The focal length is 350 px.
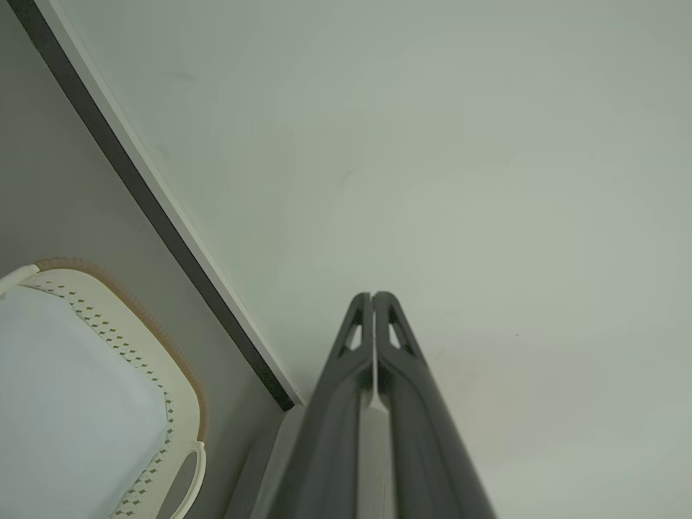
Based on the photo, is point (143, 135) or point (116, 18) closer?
point (116, 18)

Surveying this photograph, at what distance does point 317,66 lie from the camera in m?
0.492

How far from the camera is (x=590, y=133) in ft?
1.571

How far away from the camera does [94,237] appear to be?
21.39 inches

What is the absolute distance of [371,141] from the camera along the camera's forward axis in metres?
0.532

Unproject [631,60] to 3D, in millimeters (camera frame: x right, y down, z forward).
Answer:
(367, -257, 428)

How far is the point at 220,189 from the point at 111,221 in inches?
6.99

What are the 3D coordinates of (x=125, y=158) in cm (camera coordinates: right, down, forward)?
(-36.1, -16.6, 59.5)

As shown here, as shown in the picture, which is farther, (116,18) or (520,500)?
(520,500)

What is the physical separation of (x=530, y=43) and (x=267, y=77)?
13.85 inches

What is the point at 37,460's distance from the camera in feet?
1.151

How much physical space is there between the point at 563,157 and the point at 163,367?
0.627m

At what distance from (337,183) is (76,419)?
45.6 cm

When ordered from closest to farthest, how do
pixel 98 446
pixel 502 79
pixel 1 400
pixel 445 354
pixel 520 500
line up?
pixel 1 400, pixel 98 446, pixel 502 79, pixel 445 354, pixel 520 500

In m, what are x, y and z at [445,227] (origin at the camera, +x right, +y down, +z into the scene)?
(0.166, -0.053, 0.582)

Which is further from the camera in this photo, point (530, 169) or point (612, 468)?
point (612, 468)

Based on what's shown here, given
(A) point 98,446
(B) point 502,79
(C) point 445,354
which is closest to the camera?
(A) point 98,446

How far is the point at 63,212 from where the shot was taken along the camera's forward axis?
0.508 m

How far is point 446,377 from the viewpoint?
755 millimetres

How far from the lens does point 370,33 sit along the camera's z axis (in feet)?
1.518

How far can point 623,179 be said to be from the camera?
500 mm

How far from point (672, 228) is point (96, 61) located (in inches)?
36.05

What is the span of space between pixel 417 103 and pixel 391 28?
9.7cm
